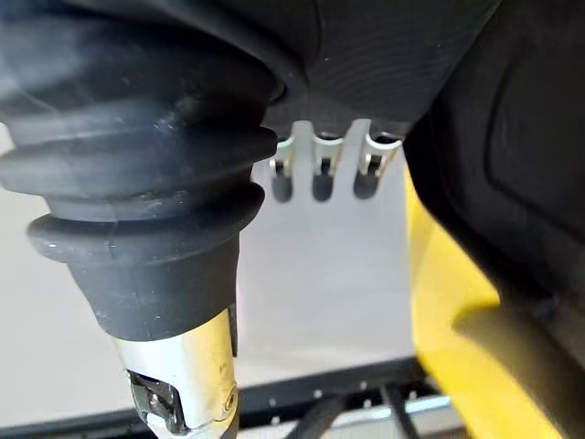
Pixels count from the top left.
Q1. In this picture, how far from the camera is the surface at 218,273? Tell me briefly.
A1. Roughly 8.0 cm.

Q2. From the viewpoint of this shot, is the surface at 525,353 under 6 cm away? (Y/N)
A2. N

Q3. Depth to the surface at 387,48, please. Answer in a sentence.
A3. Its depth is about 6.2 cm.

